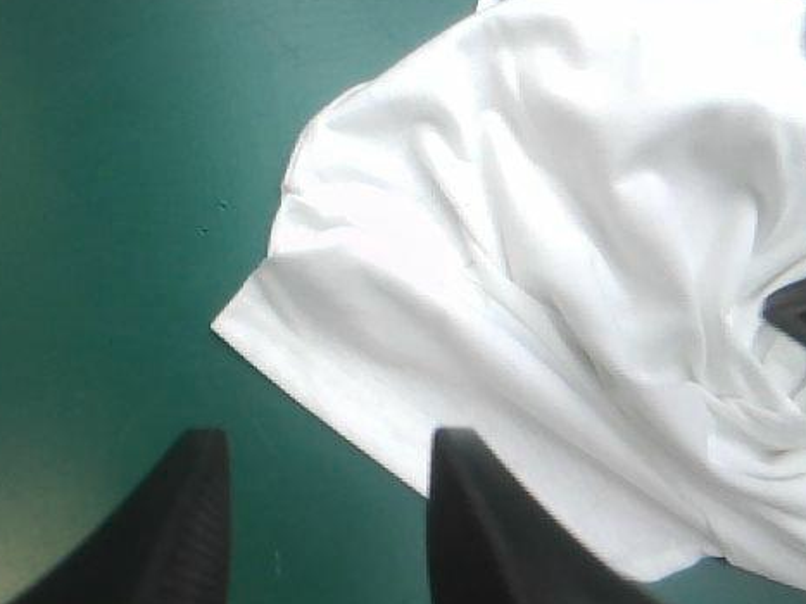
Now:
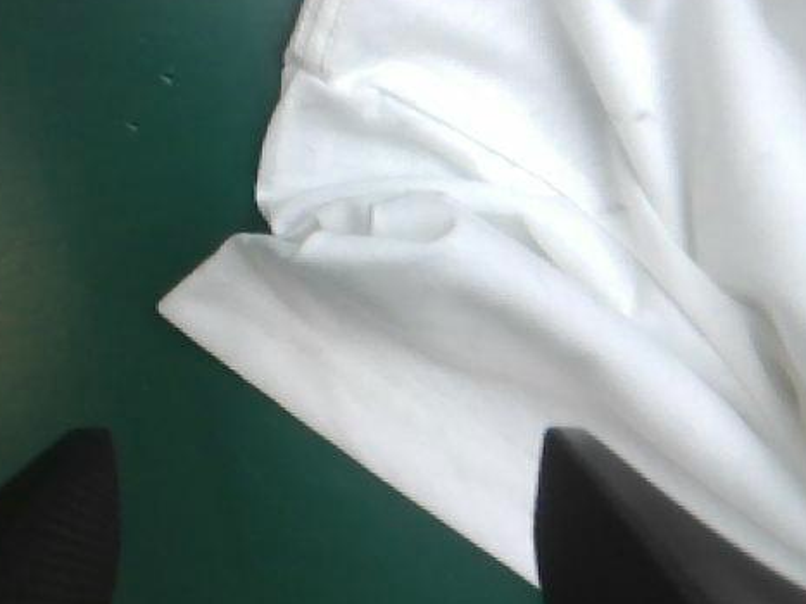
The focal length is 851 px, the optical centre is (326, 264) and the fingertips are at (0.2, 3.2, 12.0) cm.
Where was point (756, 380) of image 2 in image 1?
[562, 351]
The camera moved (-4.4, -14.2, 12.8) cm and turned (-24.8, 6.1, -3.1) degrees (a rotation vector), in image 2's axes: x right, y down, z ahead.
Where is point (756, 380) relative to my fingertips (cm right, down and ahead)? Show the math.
Match in image 1: (562, 351)
Lens distortion: small
Corrected for the turn = (562, 351) rotated by (24.8, -6.1, 3.1) degrees = (480, -15)
Parallax in y = -15 - 380 = -395 px
Pixels from centre = -15 - 264 = -279 px
Depth = (focal length × move down - pixels from centre × move ahead) / parallax = (851 × (-14.2) - (-279) × 12.8) / (-395) = (-12084.2 - (-3571.2)) / (-395) = -8513 / (-395) = 21.6 cm
Right of the camera = (x - centre x) × depth / focal length = (756 - 326) × 21.6 / 851 = 10.9 cm
Down from the camera = (y - centre y) × depth / focal length = (380 - 264) × 21.6 / 851 = 2.9 cm
From the fingertips = (right, down, depth) - fingertips = (10.9, 2.9, 21.6) - (0.2, 3.2, 12.0) = (10.7, -0.3, 9.6) cm
Is that point where the fingertips would close? no
